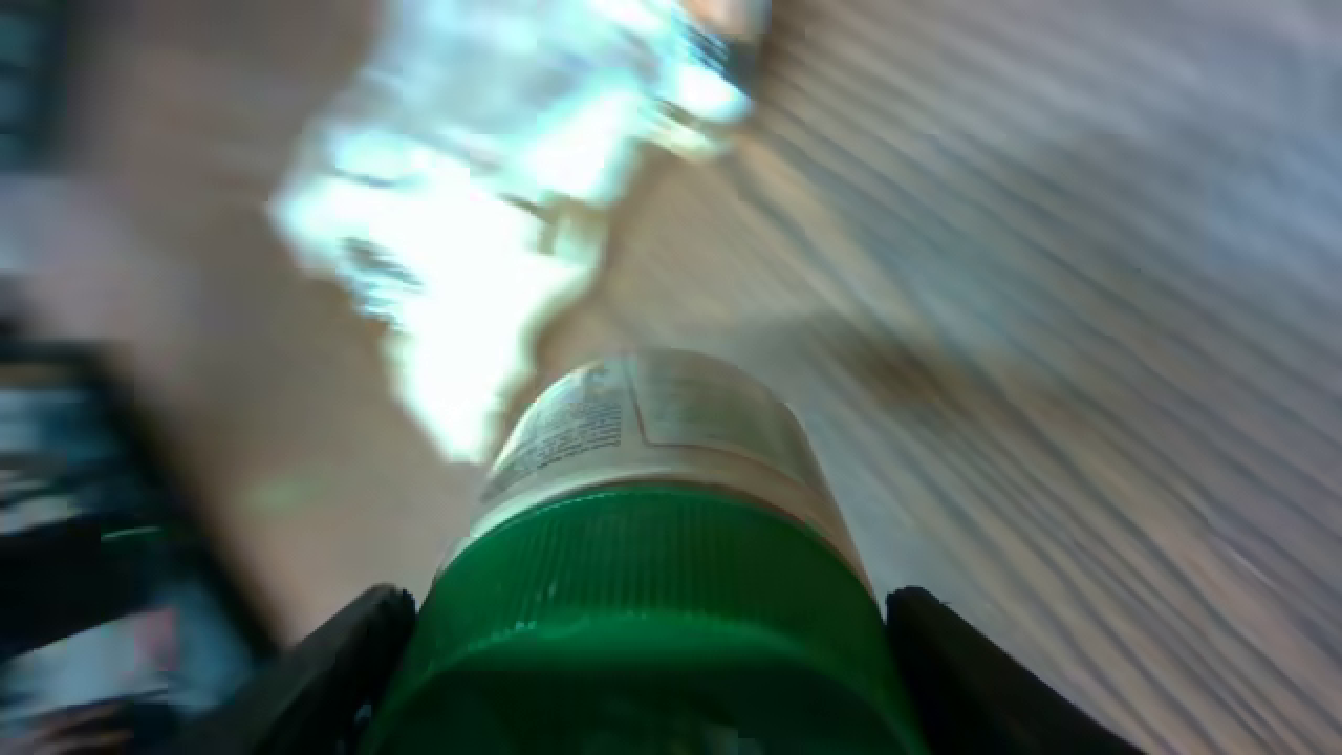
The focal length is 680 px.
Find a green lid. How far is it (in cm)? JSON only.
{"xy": [651, 621], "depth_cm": 6.8}
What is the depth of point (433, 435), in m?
0.298
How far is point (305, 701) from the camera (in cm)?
6.2
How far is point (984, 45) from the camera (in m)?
0.173
